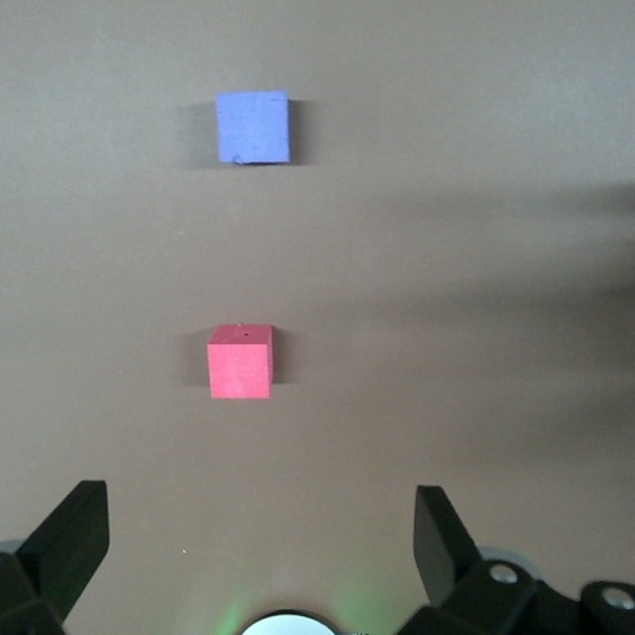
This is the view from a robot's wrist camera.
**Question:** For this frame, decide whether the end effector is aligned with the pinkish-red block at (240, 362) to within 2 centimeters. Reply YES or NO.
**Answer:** NO

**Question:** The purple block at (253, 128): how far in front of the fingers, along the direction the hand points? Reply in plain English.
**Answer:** Projected onto the approach axis, the distance from the fingertips to the purple block at (253, 128) comes to 31.0 centimeters.

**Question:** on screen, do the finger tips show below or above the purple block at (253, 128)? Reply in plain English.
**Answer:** The finger tips appear below the purple block at (253, 128) in the image.

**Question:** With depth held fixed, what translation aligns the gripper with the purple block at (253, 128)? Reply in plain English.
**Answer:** The lateral and vertical move bringing the gripper in line with the purple block at (253, 128) is 2.6 centimeters to the left and 20.2 centimeters up.

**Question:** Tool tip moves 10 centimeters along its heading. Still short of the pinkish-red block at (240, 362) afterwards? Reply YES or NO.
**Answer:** YES

